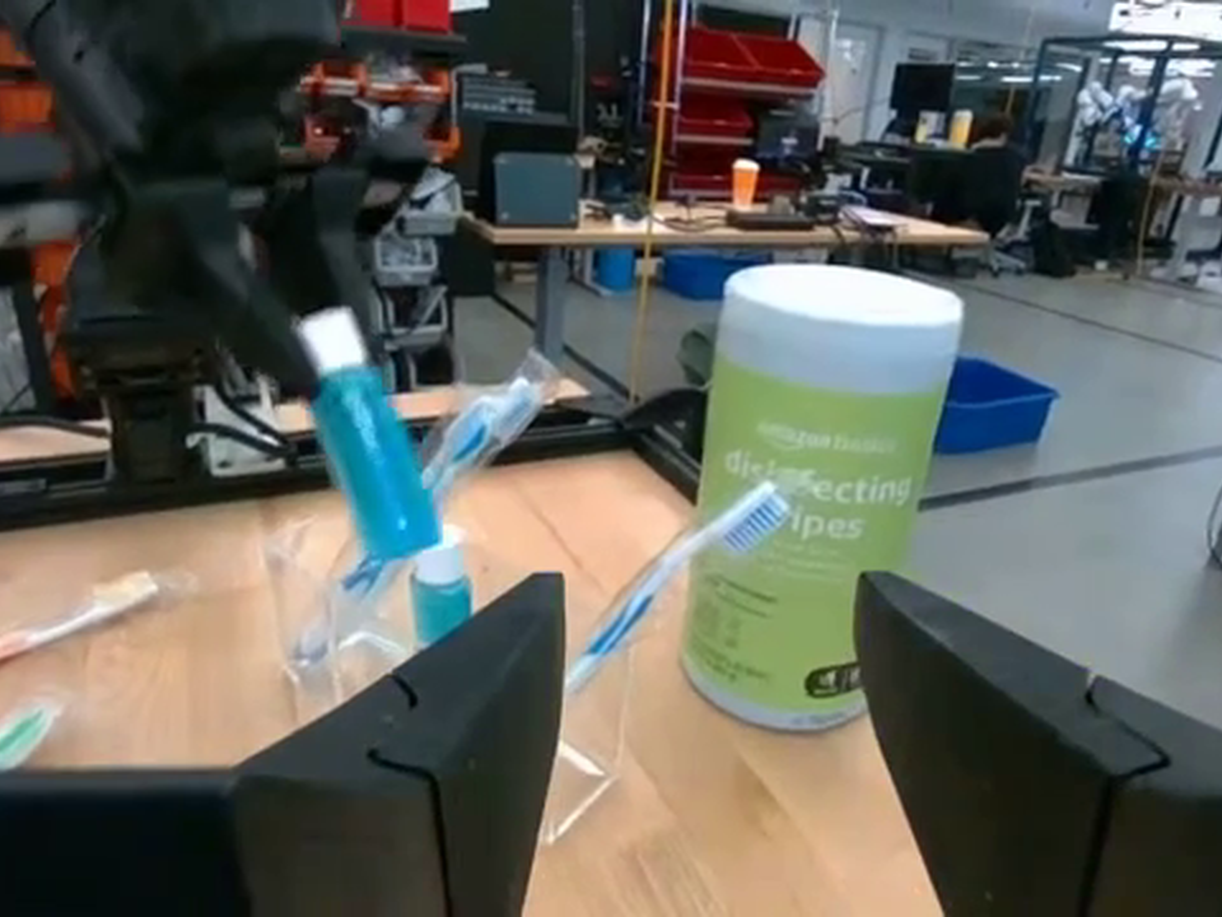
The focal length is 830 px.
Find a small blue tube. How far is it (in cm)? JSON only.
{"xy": [362, 436], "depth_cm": 28.9}
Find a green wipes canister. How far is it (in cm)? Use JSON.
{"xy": [838, 334], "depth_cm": 32.7}
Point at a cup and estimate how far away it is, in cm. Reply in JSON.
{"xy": [747, 169], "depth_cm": 283.0}
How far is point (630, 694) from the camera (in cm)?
43.0
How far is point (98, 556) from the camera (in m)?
0.509
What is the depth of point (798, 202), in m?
2.881
